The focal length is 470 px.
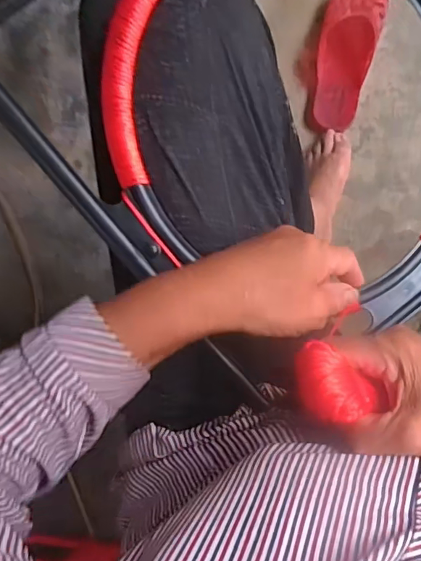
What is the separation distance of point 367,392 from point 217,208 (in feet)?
0.571

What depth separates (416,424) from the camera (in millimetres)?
241

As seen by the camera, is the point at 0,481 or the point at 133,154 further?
the point at 133,154

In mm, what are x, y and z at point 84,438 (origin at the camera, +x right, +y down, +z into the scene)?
(-75, 105, 316)

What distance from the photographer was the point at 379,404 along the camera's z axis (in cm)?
27.2

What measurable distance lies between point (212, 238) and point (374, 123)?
0.526 m

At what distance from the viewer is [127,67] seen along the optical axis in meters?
0.368

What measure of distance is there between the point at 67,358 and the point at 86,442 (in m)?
0.068

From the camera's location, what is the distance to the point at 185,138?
364 millimetres

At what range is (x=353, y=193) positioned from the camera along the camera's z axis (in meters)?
0.763

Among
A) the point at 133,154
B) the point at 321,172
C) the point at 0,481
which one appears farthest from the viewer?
the point at 321,172

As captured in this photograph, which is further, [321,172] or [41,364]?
[321,172]

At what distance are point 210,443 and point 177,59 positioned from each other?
26.1cm

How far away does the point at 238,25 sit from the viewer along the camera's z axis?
38.4cm

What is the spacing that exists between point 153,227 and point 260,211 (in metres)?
0.081

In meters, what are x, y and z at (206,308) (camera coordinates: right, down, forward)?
(0.002, 0.021, 0.294)

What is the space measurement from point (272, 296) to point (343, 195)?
517mm

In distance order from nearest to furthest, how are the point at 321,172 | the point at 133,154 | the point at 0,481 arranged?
the point at 0,481 → the point at 133,154 → the point at 321,172

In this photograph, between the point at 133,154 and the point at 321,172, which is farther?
the point at 321,172

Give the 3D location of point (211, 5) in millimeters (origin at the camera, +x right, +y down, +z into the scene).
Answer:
(11, -172, 371)

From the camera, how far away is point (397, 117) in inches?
30.14

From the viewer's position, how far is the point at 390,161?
0.755 m

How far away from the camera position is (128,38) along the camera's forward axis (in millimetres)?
366
